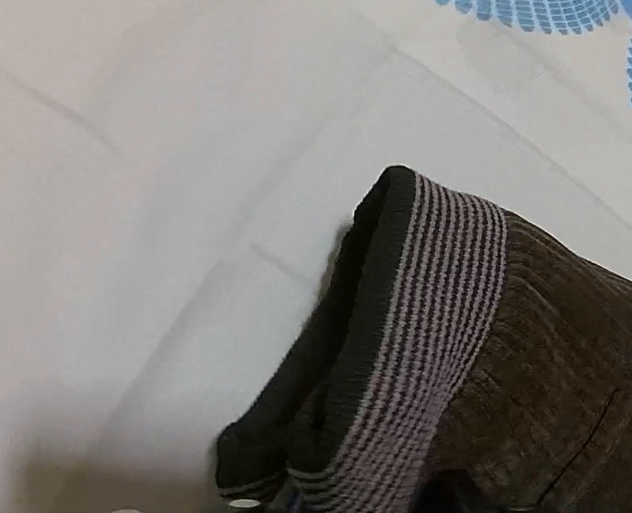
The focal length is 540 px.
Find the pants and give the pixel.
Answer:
(604, 374)

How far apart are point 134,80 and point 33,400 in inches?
6.29

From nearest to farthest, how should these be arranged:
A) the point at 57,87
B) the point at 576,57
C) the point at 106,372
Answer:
the point at 106,372 → the point at 57,87 → the point at 576,57

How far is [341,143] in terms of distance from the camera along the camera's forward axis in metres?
0.265

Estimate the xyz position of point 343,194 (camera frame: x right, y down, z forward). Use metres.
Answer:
(0.012, -0.029, 0.255)

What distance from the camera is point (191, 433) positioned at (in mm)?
208

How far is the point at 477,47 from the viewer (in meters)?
0.310

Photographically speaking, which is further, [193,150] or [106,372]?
[193,150]

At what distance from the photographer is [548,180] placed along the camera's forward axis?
28.6cm

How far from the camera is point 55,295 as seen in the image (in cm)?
21.6

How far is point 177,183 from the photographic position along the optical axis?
0.242 m

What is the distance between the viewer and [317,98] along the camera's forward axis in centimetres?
27.1

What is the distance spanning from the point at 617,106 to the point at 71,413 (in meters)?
0.374

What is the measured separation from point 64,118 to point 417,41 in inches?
7.80

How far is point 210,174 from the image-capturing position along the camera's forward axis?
24.7 centimetres

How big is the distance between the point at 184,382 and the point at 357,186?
120mm

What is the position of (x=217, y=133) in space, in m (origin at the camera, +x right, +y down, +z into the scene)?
(-0.048, -0.060, 0.254)

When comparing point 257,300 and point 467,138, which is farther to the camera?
point 467,138

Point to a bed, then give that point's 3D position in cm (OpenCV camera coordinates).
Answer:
(38, 193), at (-13.0, -3.4, 22.9)
